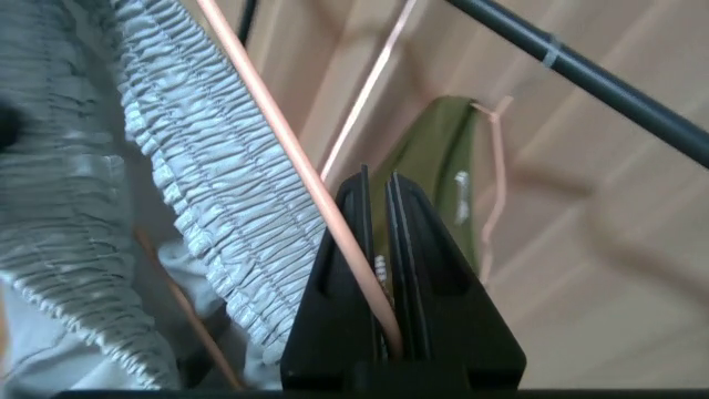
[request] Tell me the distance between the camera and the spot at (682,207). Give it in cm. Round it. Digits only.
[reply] 49
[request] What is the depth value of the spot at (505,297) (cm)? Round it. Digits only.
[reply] 72
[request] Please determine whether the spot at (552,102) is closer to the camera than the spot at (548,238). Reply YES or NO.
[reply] YES
